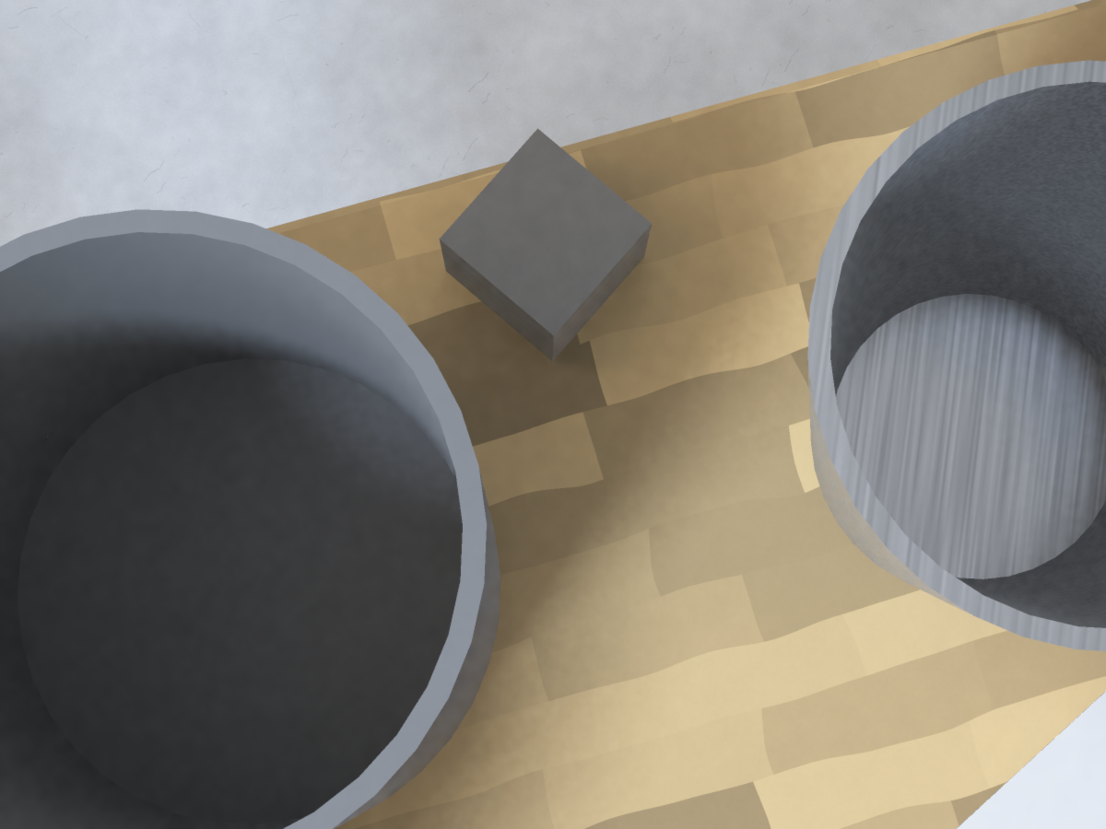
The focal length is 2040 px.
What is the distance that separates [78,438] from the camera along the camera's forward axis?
1.156 feet

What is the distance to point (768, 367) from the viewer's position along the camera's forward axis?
359mm

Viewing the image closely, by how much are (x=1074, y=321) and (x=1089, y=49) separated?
0.173 ft

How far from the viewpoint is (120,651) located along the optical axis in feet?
1.14

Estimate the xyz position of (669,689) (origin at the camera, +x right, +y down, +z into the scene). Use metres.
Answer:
(0.020, 0.047, 0.351)

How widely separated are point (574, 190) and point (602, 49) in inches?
30.18

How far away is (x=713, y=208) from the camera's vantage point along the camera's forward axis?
1.191 ft

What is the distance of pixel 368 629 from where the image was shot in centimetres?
34.8

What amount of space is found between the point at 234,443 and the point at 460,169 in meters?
0.74

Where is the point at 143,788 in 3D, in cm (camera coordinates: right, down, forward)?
(-6.9, 6.3, 34.4)

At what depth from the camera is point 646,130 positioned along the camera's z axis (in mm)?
365

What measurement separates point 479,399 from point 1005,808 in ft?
0.38

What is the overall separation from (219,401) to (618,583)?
76mm

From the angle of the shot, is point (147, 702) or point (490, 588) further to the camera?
point (147, 702)

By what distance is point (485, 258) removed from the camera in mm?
336

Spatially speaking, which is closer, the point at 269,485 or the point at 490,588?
the point at 490,588

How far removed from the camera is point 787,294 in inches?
14.21

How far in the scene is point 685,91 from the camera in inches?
42.70

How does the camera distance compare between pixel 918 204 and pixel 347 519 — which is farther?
pixel 347 519

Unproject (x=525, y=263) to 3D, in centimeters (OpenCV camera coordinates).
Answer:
(-0.4, -2.5, 33.6)

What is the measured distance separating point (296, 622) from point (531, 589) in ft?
0.13
